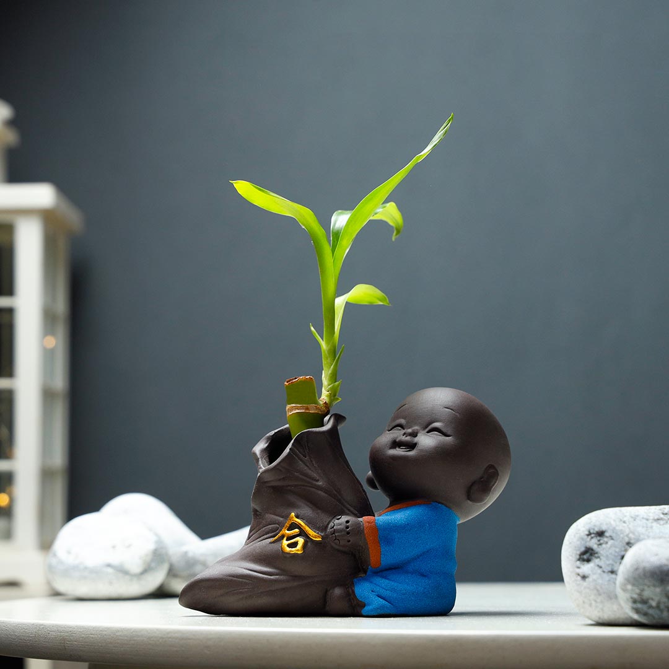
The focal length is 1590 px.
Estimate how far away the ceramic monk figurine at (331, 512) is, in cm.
58.6
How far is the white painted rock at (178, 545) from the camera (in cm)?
71.4
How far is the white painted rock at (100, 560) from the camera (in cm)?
67.5
